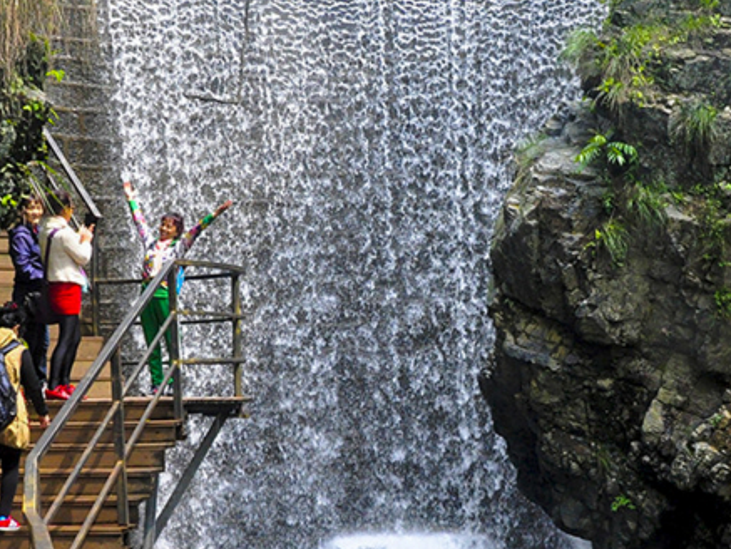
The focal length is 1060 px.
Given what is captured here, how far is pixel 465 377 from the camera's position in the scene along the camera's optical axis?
13940 millimetres

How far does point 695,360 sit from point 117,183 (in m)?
7.67

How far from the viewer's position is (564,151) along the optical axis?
11026 millimetres

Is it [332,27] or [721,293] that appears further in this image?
[332,27]

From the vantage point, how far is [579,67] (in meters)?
11.5

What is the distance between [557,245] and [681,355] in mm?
1620

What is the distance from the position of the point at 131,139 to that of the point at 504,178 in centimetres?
489

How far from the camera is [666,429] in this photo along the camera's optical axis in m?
9.73

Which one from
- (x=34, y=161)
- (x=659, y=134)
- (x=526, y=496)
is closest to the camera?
(x=34, y=161)

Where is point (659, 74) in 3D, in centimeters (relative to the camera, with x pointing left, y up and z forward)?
(-300, 202, 1078)

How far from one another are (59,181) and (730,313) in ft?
24.3

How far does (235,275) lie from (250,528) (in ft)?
20.0

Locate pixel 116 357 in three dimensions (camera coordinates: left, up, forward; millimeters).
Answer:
(1534, -525, 6727)

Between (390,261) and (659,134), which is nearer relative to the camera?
(659,134)

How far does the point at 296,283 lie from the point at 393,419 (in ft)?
7.27

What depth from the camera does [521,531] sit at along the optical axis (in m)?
13.5

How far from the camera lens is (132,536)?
291 inches

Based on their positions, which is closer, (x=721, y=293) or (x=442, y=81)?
(x=721, y=293)

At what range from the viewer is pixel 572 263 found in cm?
1031

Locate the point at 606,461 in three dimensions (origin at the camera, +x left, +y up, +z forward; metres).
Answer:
(-2.42, -1.87, 10.35)

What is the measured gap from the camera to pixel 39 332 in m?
8.18

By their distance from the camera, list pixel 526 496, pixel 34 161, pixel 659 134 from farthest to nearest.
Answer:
pixel 526 496 > pixel 659 134 > pixel 34 161

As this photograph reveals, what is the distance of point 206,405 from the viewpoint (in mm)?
8336
